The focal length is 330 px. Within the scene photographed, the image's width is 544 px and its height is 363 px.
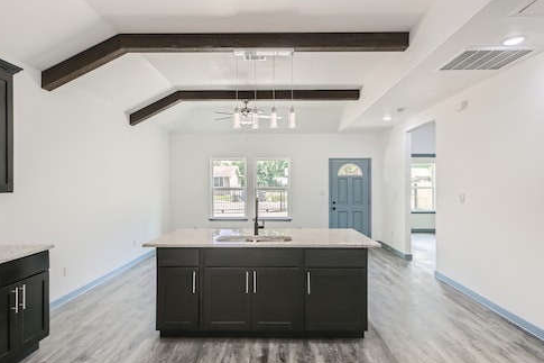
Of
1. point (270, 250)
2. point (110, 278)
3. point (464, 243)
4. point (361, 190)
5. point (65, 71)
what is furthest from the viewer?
point (361, 190)

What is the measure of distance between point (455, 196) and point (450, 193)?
5.8 inches

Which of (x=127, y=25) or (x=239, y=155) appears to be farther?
(x=239, y=155)

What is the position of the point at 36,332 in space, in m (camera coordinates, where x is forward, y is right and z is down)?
(2.86, -2.00, 1.28)

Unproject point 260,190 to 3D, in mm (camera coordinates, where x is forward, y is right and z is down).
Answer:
(8392, -277, 229)

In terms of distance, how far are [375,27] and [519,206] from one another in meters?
2.38

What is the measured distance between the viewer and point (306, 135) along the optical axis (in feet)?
27.2

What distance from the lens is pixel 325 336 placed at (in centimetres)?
320

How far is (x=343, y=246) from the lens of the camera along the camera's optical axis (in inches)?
122

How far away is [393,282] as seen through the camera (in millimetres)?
5003

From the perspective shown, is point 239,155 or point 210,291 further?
point 239,155

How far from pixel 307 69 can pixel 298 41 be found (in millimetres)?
1354

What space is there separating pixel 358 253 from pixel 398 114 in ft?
11.6

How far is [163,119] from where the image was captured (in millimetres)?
7200

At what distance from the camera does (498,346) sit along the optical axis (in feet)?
9.83

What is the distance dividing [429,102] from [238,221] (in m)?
5.08

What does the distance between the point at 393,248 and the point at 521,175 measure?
409 centimetres

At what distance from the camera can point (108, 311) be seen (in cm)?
390

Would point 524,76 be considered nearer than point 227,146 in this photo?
Yes

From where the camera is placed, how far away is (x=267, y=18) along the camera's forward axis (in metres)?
3.27

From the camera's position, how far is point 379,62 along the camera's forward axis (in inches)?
180

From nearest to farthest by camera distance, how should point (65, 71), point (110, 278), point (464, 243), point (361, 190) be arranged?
point (65, 71)
point (464, 243)
point (110, 278)
point (361, 190)

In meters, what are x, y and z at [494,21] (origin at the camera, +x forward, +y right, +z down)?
(2.43, 1.62, -1.16)
